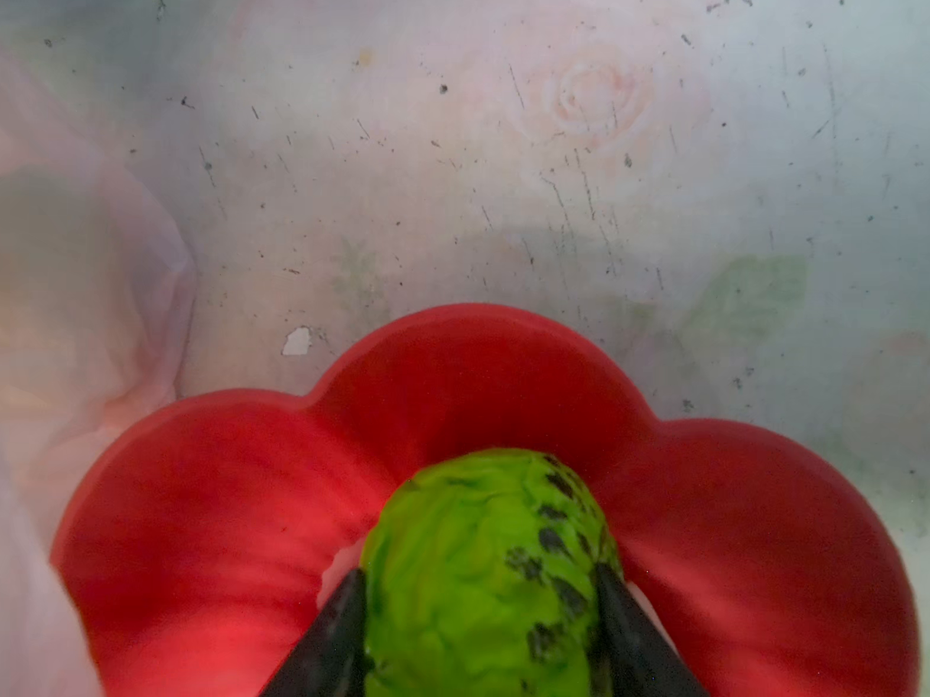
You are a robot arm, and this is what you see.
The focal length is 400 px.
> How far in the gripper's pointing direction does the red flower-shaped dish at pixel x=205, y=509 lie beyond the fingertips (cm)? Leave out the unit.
2.5
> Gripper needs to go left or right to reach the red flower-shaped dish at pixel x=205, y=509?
left
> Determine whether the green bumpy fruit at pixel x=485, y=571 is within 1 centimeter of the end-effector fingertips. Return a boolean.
False
